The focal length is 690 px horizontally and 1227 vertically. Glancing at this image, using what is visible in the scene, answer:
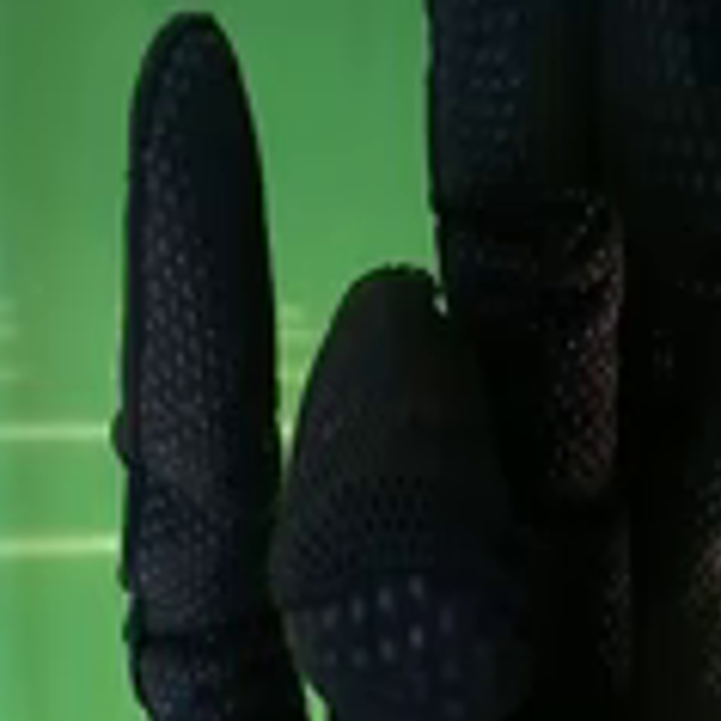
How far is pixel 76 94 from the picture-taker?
72.0cm

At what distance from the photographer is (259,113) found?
735mm

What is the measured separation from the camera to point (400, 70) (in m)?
0.744

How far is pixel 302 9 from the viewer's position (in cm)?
72.7

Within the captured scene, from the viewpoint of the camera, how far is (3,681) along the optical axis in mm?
769

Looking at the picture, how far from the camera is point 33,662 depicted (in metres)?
0.773

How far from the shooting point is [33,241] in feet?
2.394

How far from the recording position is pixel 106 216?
73.7 centimetres

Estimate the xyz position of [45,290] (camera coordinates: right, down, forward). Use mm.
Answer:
(-312, -37, 736)

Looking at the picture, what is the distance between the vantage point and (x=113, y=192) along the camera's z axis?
735 mm
